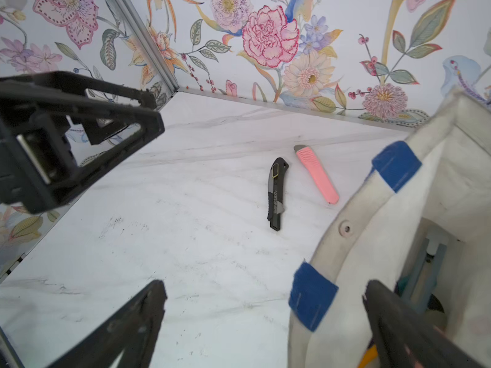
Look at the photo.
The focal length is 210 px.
Q: Looking at the image, how far left or right of the fingertips is the slim pink plastic art knife seen at (304, 151) (inches)? Use signs: + is right.
A: 4
Q: Looking down the gripper's axis, how far ahead of the tips is the slim pink plastic art knife seen at (304, 151) (inches)?
A: 15
Q: Horizontally speaking, is the blue strap seen at (314, 290) right of the tool tip?
A: yes
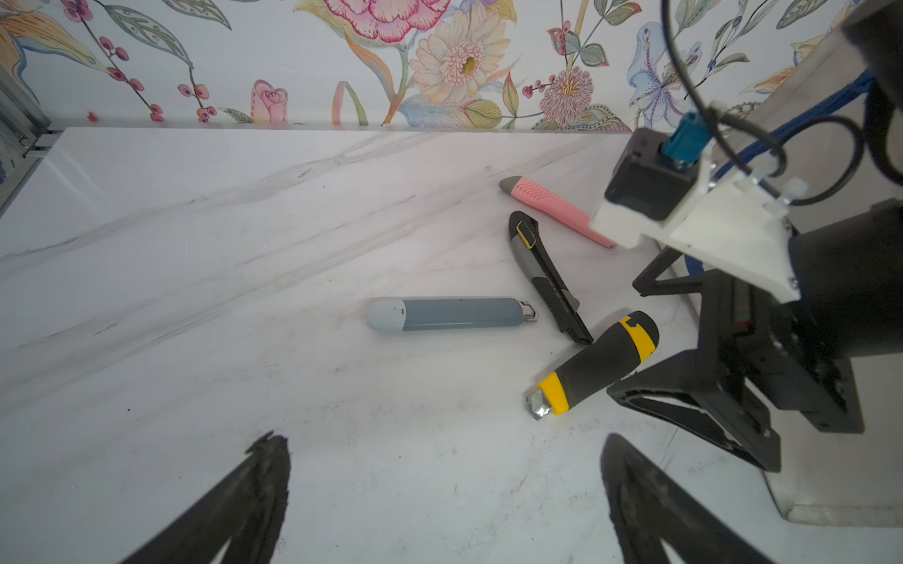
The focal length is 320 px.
Q: Looking at the image, how far left or right of the fingertips is the black-and-grey cutter seen at (531, 255) (inches)? Count right as positive.
A: 4
Q: Looking down the gripper's axis, how far ahead of the tips is the pink knife seen at (518, 186) (inches)?
A: 13
Q: Horizontally speaking, is the pink knife seen at (518, 186) right of the tool tip?
A: yes
